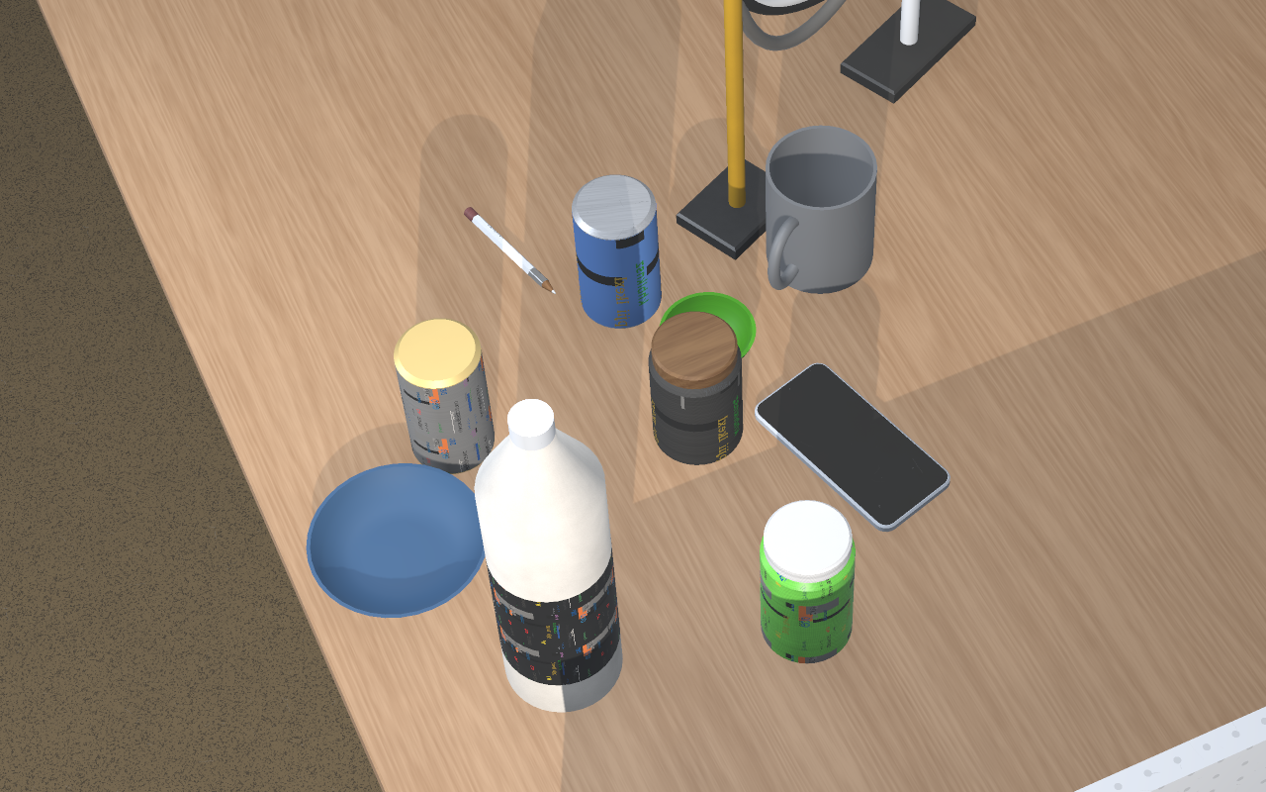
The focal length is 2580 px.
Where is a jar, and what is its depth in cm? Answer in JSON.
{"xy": [807, 581], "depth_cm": 180.6}
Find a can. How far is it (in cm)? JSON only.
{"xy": [617, 250], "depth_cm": 200.4}
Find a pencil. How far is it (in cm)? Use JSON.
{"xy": [508, 248], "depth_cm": 213.4}
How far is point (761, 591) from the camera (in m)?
1.866
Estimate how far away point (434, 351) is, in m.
1.932
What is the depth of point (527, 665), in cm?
184.2
